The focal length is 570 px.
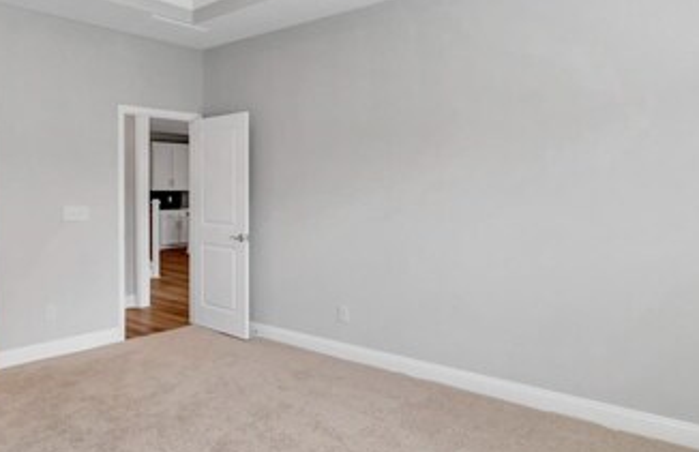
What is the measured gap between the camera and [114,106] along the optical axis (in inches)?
183

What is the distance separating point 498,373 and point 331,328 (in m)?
1.37

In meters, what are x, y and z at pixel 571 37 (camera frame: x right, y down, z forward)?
(1.27, -1.11, 3.48)

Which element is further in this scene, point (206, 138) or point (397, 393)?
point (206, 138)

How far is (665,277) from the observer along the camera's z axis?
3285 millimetres

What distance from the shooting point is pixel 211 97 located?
5399 millimetres

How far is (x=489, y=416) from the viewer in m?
3.54

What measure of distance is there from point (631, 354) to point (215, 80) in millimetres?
4050

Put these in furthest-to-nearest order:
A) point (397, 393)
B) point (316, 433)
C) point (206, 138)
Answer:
point (206, 138), point (397, 393), point (316, 433)

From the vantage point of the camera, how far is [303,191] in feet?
15.8

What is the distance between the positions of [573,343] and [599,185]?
37.1 inches

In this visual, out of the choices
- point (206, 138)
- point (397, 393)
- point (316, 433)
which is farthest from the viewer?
point (206, 138)

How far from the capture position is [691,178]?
318cm

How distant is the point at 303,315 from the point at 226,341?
2.35 feet

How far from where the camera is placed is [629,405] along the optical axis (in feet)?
11.3

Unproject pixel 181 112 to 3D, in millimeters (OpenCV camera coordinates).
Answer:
(-1619, -1084, 5218)

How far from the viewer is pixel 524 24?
3628mm

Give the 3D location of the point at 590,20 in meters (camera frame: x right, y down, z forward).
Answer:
(1.35, -1.18, 3.40)

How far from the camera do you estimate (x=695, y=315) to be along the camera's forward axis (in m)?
3.22

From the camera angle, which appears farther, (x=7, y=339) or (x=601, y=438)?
(x=7, y=339)

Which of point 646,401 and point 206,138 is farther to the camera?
point 206,138

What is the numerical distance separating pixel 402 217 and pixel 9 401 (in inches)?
113

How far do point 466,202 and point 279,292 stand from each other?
191cm
